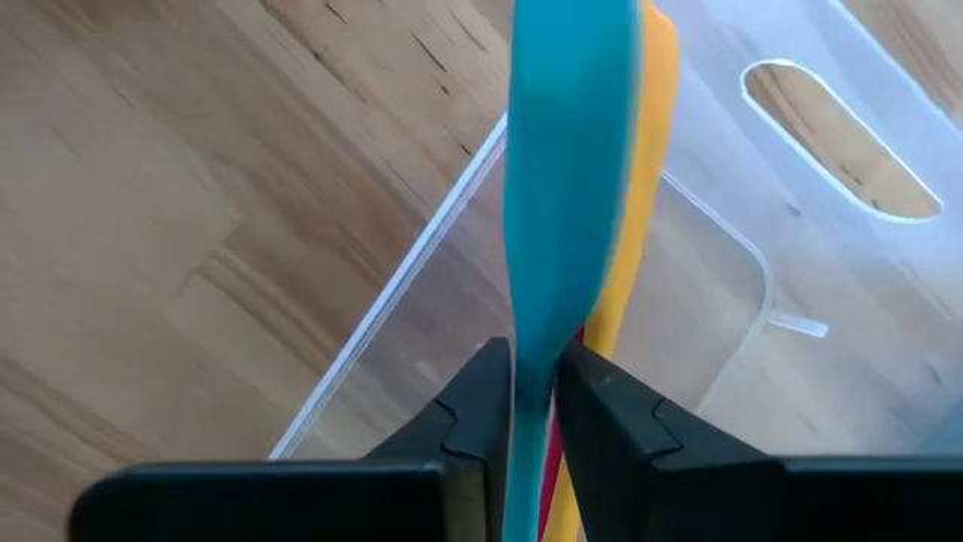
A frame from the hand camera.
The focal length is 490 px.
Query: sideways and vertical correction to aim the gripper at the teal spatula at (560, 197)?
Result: Right by 0.2cm, up by 3.8cm
